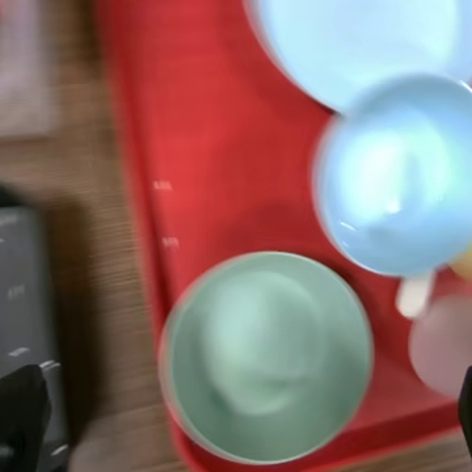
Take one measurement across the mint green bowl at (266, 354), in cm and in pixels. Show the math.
Physical size ≈ 12.2 cm
Opposite edges: (161, 357), (371, 357)
Apparent size = 371 − 161 = 210 px
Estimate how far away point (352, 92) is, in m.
0.30
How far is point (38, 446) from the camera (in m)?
0.09
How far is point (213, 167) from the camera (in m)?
0.28
